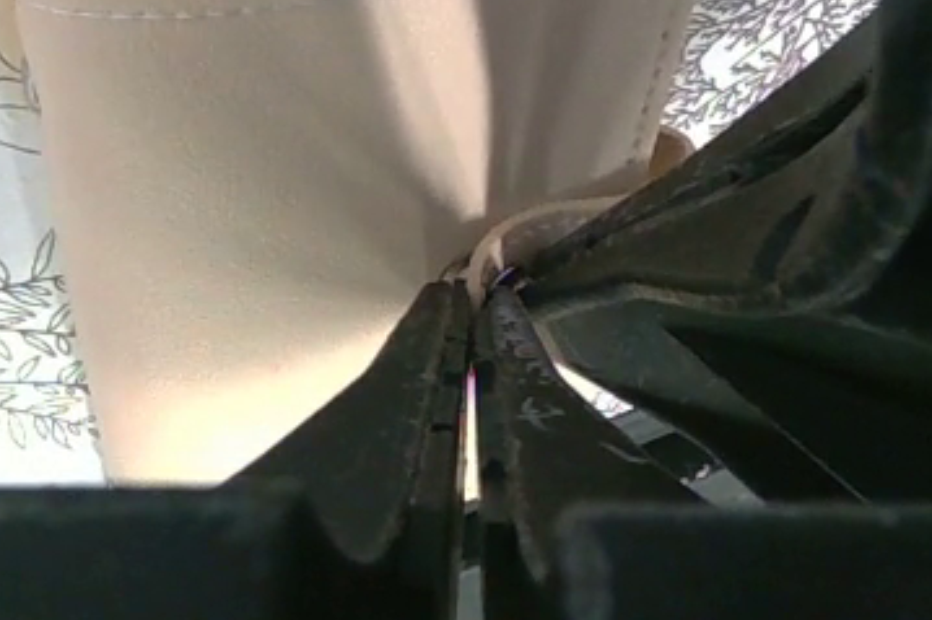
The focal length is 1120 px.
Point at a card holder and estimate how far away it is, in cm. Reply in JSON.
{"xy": [351, 66], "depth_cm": 11.9}
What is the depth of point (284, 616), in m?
0.035
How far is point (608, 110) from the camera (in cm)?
14.0
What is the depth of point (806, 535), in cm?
3.3
